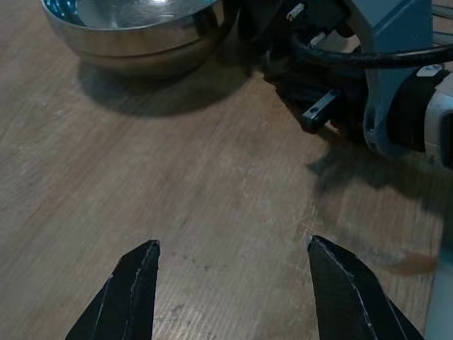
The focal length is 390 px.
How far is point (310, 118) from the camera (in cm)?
24.3
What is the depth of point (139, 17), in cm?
35.7
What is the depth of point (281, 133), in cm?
29.3
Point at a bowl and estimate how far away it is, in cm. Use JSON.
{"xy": [140, 16], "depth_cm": 35.8}
